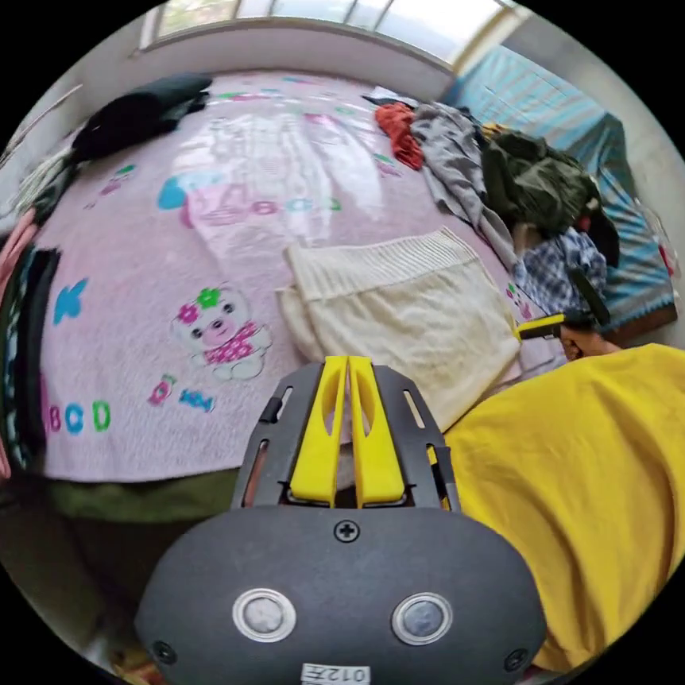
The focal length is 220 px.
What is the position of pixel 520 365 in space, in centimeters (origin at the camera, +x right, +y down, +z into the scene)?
(40.8, 4.4, 41.3)

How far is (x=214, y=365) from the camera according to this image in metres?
0.25

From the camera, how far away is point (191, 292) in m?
0.26

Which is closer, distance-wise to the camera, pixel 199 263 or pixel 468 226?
pixel 199 263

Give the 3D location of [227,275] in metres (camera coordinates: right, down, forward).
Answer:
(-0.162, -0.098, 0.287)

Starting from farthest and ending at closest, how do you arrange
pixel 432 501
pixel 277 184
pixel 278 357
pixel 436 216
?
pixel 436 216
pixel 277 184
pixel 278 357
pixel 432 501

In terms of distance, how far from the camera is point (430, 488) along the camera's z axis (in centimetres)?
5.7

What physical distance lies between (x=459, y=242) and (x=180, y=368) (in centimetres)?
58.0

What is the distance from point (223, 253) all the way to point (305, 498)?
1.125ft

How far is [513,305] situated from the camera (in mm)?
487

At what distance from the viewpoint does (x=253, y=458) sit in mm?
66

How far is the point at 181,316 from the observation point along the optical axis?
0.822 ft

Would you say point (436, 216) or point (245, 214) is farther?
point (436, 216)

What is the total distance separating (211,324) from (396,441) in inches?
10.71

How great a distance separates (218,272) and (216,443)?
23.0 centimetres

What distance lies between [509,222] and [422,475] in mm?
823

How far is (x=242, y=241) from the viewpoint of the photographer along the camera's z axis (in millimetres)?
310

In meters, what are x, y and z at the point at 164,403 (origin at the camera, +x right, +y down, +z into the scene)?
(-0.216, 0.068, 0.211)

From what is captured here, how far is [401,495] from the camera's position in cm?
5.7

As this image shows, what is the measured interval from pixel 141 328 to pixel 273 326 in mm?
187

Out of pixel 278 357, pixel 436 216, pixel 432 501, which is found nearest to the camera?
pixel 432 501

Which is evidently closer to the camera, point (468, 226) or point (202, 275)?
point (202, 275)

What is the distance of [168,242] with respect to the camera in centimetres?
27.3
